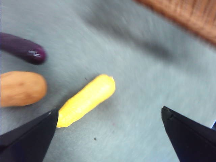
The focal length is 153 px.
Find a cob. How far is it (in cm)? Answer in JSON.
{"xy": [86, 99], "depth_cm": 27.3}
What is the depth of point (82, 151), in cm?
27.4
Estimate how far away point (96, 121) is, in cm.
29.7
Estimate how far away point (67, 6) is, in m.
0.407
